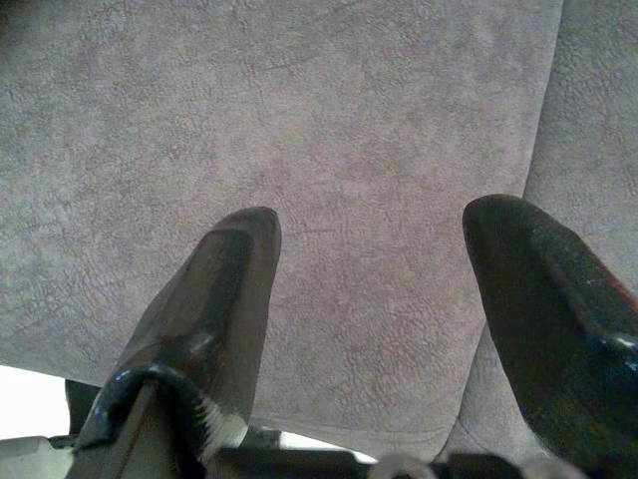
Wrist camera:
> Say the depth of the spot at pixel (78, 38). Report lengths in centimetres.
21.9
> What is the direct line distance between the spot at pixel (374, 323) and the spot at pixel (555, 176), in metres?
0.143
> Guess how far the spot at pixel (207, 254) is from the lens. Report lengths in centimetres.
7.2
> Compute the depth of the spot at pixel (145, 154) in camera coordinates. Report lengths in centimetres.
21.5
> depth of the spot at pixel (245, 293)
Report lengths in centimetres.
6.8
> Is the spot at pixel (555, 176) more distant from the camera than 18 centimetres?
Yes
